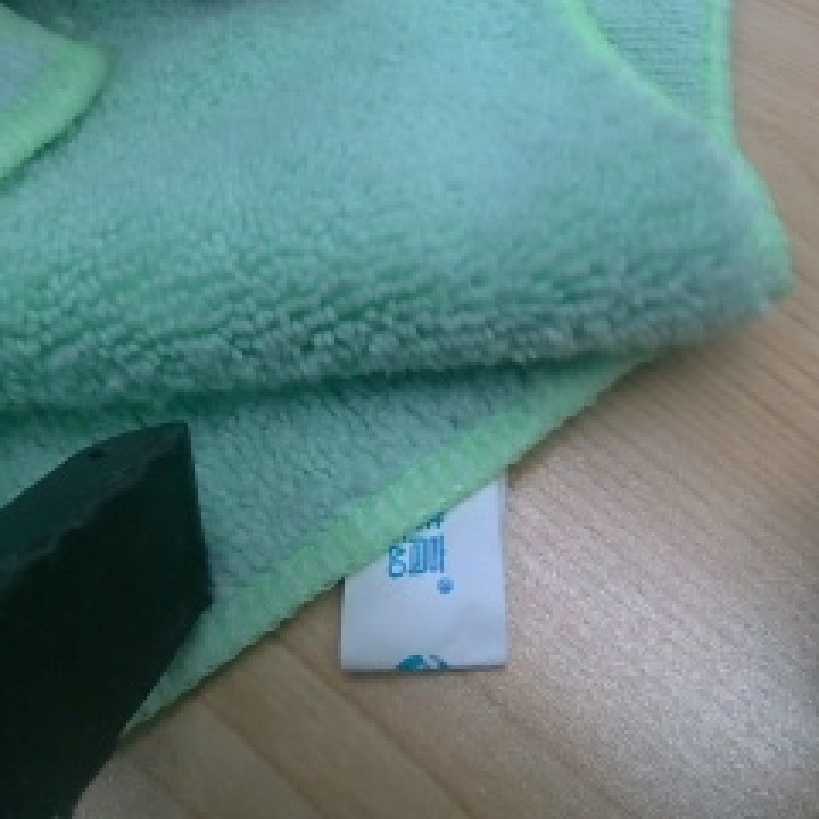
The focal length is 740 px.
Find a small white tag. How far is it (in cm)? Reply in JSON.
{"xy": [421, 619], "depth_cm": 9.2}
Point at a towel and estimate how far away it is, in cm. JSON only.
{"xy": [377, 213], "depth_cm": 9.5}
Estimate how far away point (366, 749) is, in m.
0.087
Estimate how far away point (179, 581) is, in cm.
7.7
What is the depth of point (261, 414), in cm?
9.1
